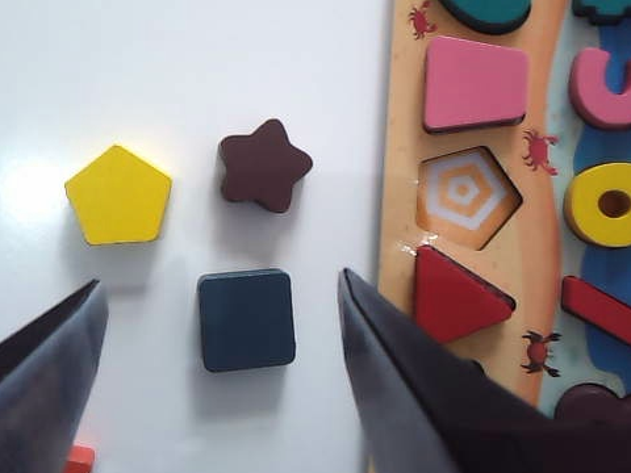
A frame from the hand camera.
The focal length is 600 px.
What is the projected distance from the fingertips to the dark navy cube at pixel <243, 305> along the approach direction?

5.7 centimeters

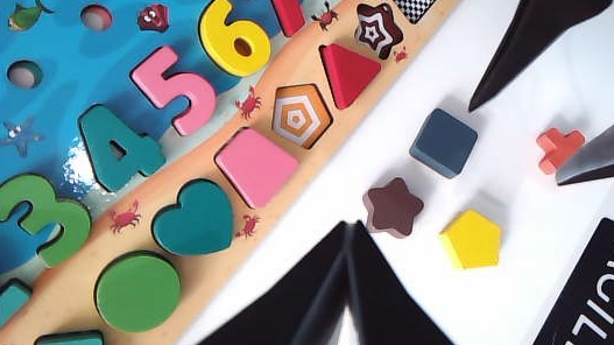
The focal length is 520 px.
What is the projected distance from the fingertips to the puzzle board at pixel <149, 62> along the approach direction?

12.0 centimeters

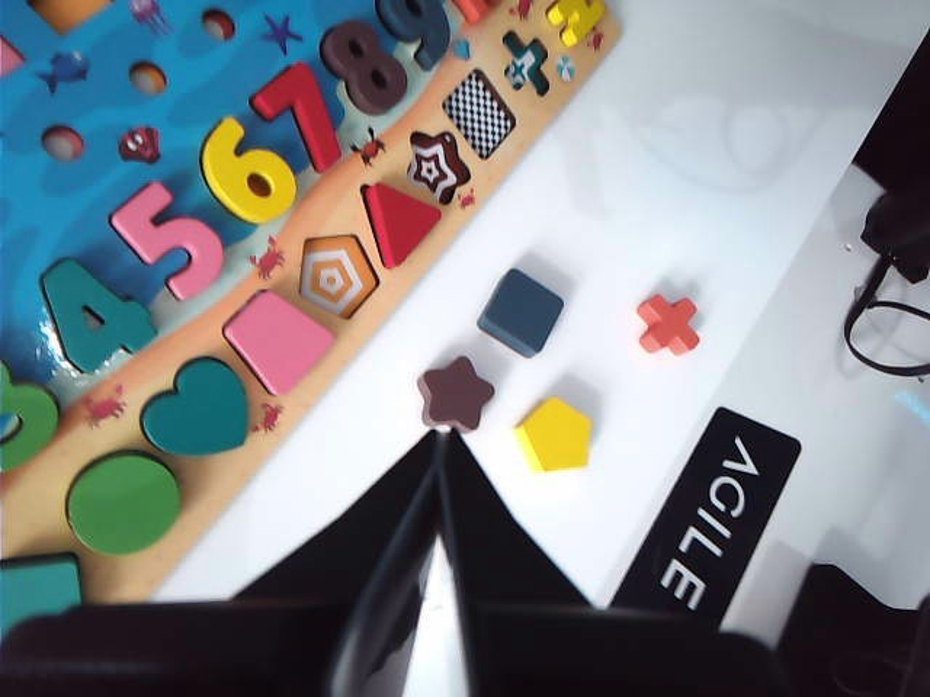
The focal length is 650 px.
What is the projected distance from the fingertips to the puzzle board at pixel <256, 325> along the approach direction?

11.5 centimeters

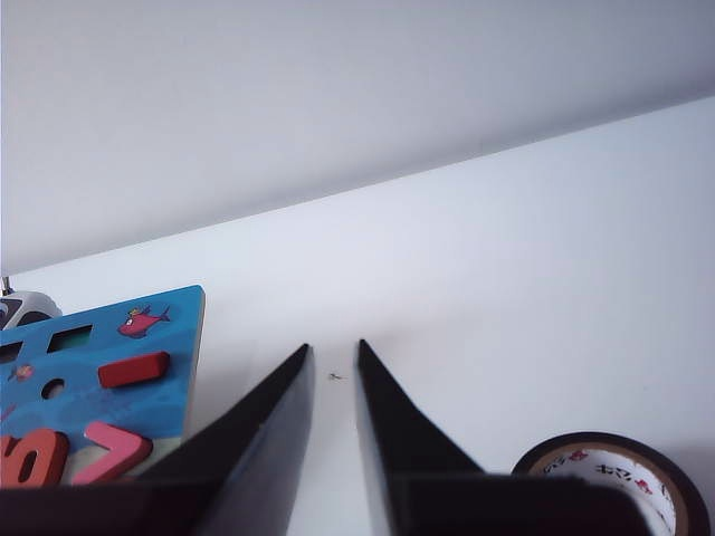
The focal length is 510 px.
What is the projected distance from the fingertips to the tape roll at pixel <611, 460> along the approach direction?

2.7 centimeters

